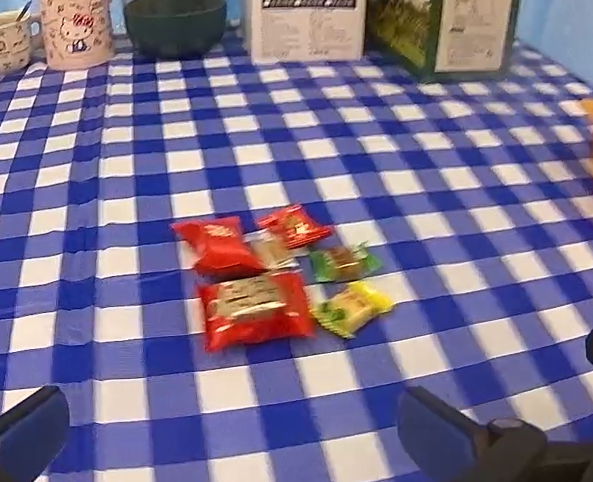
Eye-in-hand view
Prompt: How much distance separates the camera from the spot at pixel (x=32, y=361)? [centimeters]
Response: 28.1 cm

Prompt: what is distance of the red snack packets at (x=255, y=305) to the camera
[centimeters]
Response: 29.1 cm

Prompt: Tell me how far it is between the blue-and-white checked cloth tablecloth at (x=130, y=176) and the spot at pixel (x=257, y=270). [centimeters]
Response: 15.4 cm

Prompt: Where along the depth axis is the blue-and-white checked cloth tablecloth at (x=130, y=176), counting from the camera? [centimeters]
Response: 41.9 cm

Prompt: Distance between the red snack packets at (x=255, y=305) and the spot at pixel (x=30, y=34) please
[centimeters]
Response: 50.6 cm

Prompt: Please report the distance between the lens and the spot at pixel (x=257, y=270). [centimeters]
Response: 33.0 cm

